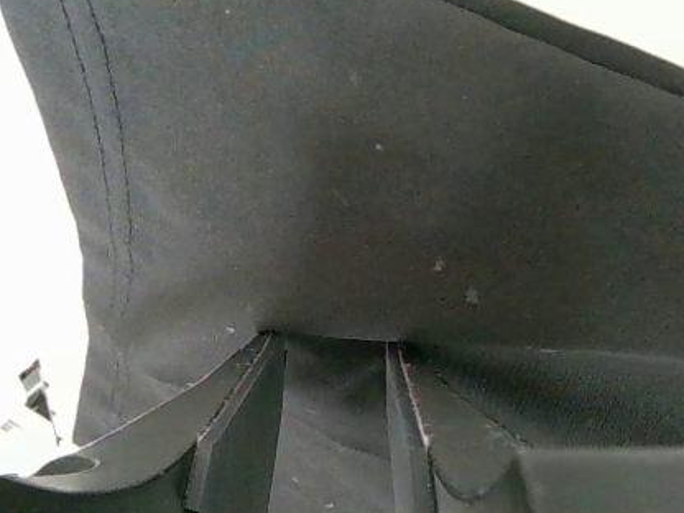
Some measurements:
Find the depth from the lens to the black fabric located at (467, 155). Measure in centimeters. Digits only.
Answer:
12.1
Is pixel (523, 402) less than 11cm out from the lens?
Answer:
No.
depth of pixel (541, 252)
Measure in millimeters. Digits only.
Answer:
126
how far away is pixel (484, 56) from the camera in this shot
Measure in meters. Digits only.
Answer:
0.113
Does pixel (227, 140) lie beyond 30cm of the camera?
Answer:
No.
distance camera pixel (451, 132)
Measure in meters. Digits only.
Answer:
0.120
